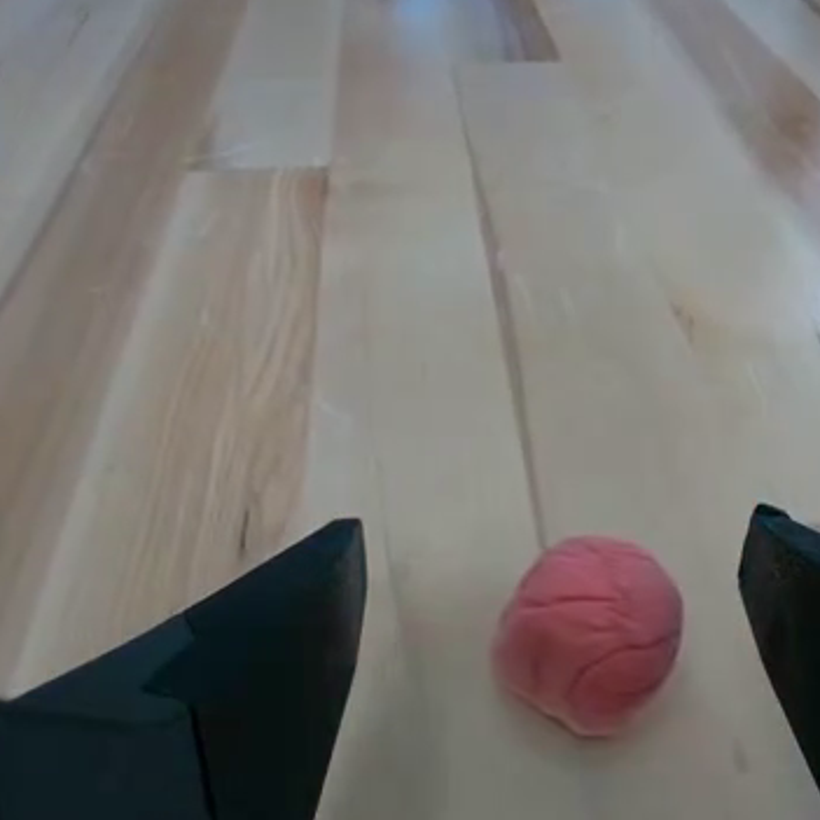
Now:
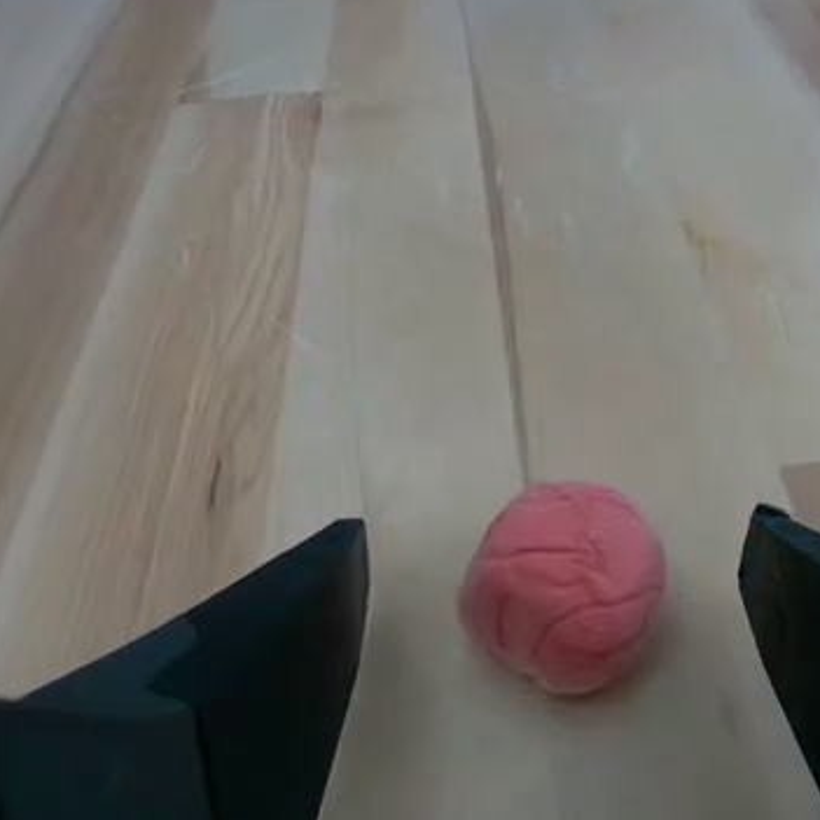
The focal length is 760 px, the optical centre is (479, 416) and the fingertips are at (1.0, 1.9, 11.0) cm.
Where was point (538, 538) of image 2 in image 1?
[574, 587]
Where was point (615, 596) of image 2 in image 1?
[644, 641]
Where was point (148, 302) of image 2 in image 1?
[169, 359]
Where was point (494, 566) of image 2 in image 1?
[532, 614]
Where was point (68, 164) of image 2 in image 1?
[83, 223]
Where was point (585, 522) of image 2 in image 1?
[615, 573]
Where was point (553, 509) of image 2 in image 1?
[585, 561]
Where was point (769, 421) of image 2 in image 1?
[756, 484]
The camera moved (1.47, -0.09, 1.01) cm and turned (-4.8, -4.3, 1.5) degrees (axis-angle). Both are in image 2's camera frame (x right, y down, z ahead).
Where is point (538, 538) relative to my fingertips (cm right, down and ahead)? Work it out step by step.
In image 1: (574, 587)
Lens distortion: small
With the camera's turn undone = (574, 587) rotated by (4.8, 4.3, -1.5) degrees = (634, 520)
Disparity in x = 634 - 538 = 96 px
Pixels from centre = 634 - 479 = 155 px
Depth = (focal length × move right - pixels from centre × move ahead) / disparity = (760 × 1.47 - 155 × 1.01) / 96 = (1117.2 - 156.55) / 96 = 960.65 / 96 = 10.0 cm
Right of the camera = (x - centre x) × depth / focal length = (538 - 479) × 10.0 / 760 = 0.8 cm
Down from the camera = (y - centre y) × depth / focal length = (538 - 416) × 10.0 / 760 = 1.6 cm
Offset = (right, down, depth) - fingertips = (0.8, 1.6, 10.0) - (1.0, 1.9, 11.0) = (-0.2, -0.3, -1.0) cm
Between the fingers? yes
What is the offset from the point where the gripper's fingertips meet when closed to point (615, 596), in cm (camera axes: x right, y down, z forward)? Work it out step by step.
In image 1: (644, 641)
Lens distortion: small
With the camera's turn undone = (644, 641) rotated by (4.8, 4.3, -1.5) degrees = (706, 572)
Disparity in x = 706 - 615 = 91 px
Pixels from centre = 706 - 479 = 227 px
Depth = (focal length × move right - pixels from centre × move ahead) / disparity = (760 × 1.47 - 227 × 1.01) / 91 = (1117.2 - 229.27) / 91 = 887.93 / 91 = 9.8 cm
Right of the camera = (x - centre x) × depth / focal length = (615 - 479) × 9.8 / 760 = 1.8 cm
Down from the camera = (y - centre y) × depth / focal length = (596 - 416) × 9.8 / 760 = 2.3 cm
Offset = (right, down, depth) - fingertips = (1.8, 2.3, 9.8) - (1.0, 1.9, 11.0) = (0.8, 0.4, -1.2) cm
Between the fingers? yes
